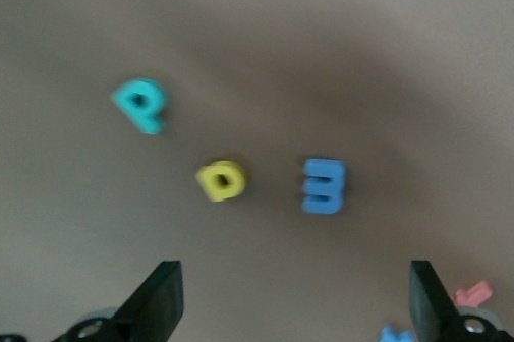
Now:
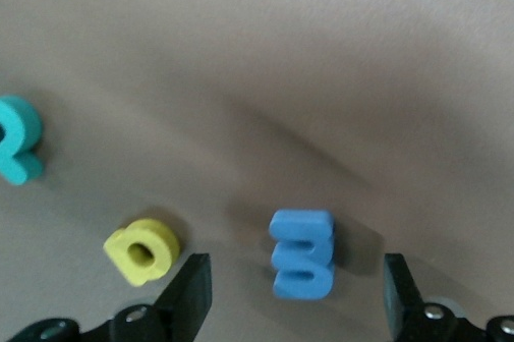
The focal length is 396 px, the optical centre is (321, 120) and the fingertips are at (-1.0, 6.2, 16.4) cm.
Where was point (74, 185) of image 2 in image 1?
[184, 137]
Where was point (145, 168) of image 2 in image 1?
[229, 127]
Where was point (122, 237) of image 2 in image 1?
[212, 170]
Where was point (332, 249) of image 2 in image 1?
[344, 183]
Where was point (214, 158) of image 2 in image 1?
[272, 122]
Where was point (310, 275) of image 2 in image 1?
[328, 198]
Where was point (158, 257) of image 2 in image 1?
[232, 183]
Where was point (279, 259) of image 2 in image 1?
[308, 188]
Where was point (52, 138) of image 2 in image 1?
[172, 107]
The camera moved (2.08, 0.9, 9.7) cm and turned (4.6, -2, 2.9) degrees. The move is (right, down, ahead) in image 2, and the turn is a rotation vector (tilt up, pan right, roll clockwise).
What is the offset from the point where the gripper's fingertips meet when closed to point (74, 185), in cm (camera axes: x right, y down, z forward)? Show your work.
Match in image 1: (184, 137)
Lens distortion: small
Without the rotation = (184, 137) rotated by (-4.6, 2, -2.9) degrees = (200, 175)
Shift in x = 200 - 74 = 126 px
Pixels from centre = 200 - 321 = -121 px
Depth = (focal length * move right - pixels from centre * move ahead) / shift = (396 * 2.08 - (-121) * 9.7) / 126 = (823.68 - (-1173.7)) / 126 = 1997.38 / 126 = 15.9 cm
Right of the camera = (x - centre x) * depth / focal length = (74 - 321) * 15.9 / 396 = -9.9 cm
Down from the camera = (y - centre y) * depth / focal length = (185 - 120) * 15.9 / 396 = 2.6 cm
From the fingertips = (right, down, depth) - fingertips = (-9.9, 2.6, 15.9) - (-1.0, 6.2, 16.4) = (-8.9, -3.6, -0.5) cm
Would the fingertips close on that exact spot? no
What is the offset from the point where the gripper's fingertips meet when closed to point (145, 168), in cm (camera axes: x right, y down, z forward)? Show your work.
Match in image 1: (229, 127)
Lens distortion: small
Without the rotation = (229, 127) rotated by (-4.6, 2, -2.9) degrees = (244, 163)
Shift in x = 244 - 145 = 99 px
Pixels from centre = 244 - 321 = -77 px
Depth = (focal length * move right - pixels from centre * move ahead) / shift = (396 * 2.08 - (-77) * 9.7) / 99 = (823.68 - (-746.9)) / 99 = 1570.58 / 99 = 15.9 cm
Right of the camera = (x - centre x) * depth / focal length = (145 - 321) * 15.9 / 396 = -7.1 cm
Down from the camera = (y - centre y) * depth / focal length = (168 - 120) * 15.9 / 396 = 1.9 cm
From the fingertips = (right, down, depth) - fingertips = (-7.1, 1.9, 15.9) - (-1.0, 6.2, 16.4) = (-6.1, -4.3, -0.5) cm
Would the fingertips close on that exact spot? no
